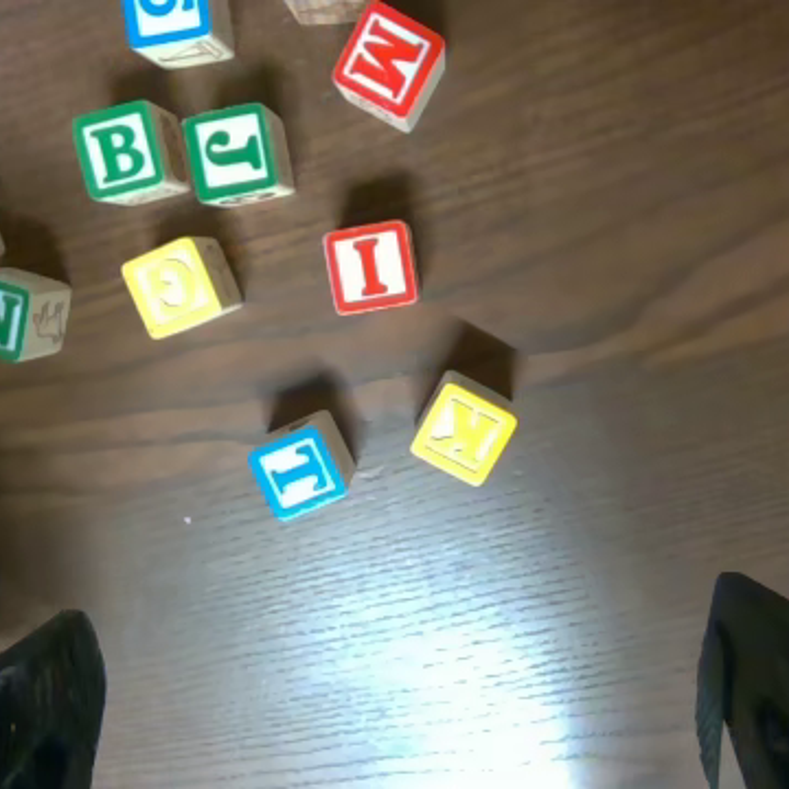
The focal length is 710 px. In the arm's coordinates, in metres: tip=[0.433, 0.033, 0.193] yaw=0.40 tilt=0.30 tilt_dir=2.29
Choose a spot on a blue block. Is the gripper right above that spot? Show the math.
Blue block: pixel (296, 474)
Where the gripper would land: (428, 421)
Gap right in the picture ≈ -0.049 m
Gap up in the picture ≈ -0.022 m
Picture right, in the arm's axes = (cos(yaw), sin(yaw)) = (cos(0.40), sin(0.40)) = (0.921, 0.389)
Picture up, in the arm's axes = (-sin(yaw), cos(yaw)) = (-0.389, 0.921)
Move = gap right × picture right + gap up × picture up = -0.049 × (0.921, 0.389) + (-0.022) × (-0.389, 0.921) = (-0.037, -0.039) m
New position = tip + move = (0.433, 0.033) + (-0.037, -0.039) = (0.396, -0.006) m
Distance to move = √((-0.037)² + (-0.039)²) = 0.054 m
Lined up (within 0.02 m)? 0.054 ≥ 0.02, so no
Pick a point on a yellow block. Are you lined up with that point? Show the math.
Yellow block: pixel (467, 426)
Where the gripper would land: (428, 421)
Gap right in the picture ≈ 0.015 m
Gap up in the picture ≈ -0.001 m
Picture right, in the arm's axes = (cos(yaw), sin(yaw)) = (cos(0.40), sin(0.40)) = (0.921, 0.389)
Picture up, in the arm's axes = (-sin(yaw), cos(yaw)) = (-0.389, 0.921)
Move = gap right × picture right + gap up × picture up = 0.015 × (0.921, 0.389) + (-0.001) × (-0.389, 0.921) = (0.014, 0.005) m
New position = tip + move = (0.433, 0.033) + (0.014, 0.005) = (0.447, 0.038) m
Distance to move = √(0.014² + 0.005²) = 0.015 m
Lined up (within 0.02 m)? 0.015 < 0.02, so yes
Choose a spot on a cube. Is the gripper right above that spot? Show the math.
Cube: pixel (391, 69)
Where the gripper would land: (428, 421)
Gap right in the picture ≈ -0.014 m
Gap up in the picture ≈ 0.123 m
Picture right, in the arm's axes = (cos(yaw), sin(yaw)) = (cos(0.40), sin(0.40)) = (0.921, 0.389)
Picture up, in the arm's axes = (-sin(yaw), cos(yaw)) = (-0.389, 0.921)
Move = gap right × picture right + gap up × picture up = -0.014 × (0.921, 0.389) + 0.123 × (-0.389, 0.921) = (-0.061, 0.108) m
New position = tip + move = (0.433, 0.033) + (-0.061, 0.108) = (0.372, 0.141) m
Distance to move = √((-0.061)² + 0.108²) = 0.124 m
Lined up (within 0.02 m)? 0.124 ≥ 0.02, so no
